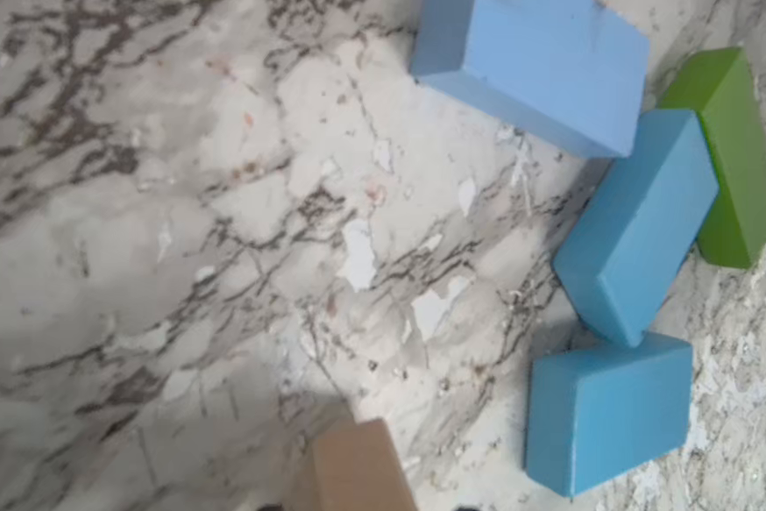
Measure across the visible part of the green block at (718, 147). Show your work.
True size ~ 6.7 cm
Edges: (696, 53), (747, 268)
Apparent size = sqrt((747 - 696)**2 + (268 - 53)**2) = 221 px
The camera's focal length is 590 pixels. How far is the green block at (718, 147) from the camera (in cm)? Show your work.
Distance from the camera = focal length * true size / apparent size = 590 * 6.7 / 221 = 17.9 cm
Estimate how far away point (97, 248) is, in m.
0.089
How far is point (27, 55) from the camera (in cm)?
8.2
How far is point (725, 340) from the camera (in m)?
0.219
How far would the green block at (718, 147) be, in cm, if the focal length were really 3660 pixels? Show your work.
Distance from the camera = focal length * true size / apparent size = 3660 * 6.7 / 221 = 111.0 cm
